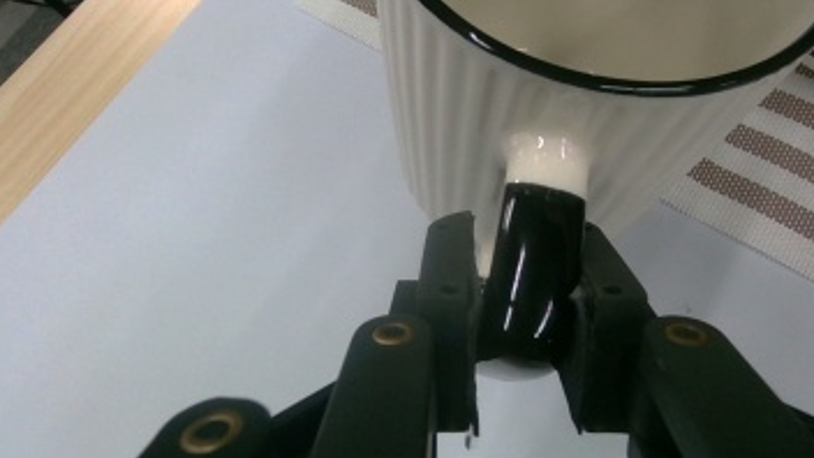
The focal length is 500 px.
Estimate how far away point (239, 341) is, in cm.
21.3
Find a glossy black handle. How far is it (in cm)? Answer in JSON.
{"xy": [533, 278], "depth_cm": 7.3}
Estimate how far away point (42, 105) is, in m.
0.283
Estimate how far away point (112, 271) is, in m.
0.229
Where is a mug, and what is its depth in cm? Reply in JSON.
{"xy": [553, 149], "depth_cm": 7.3}
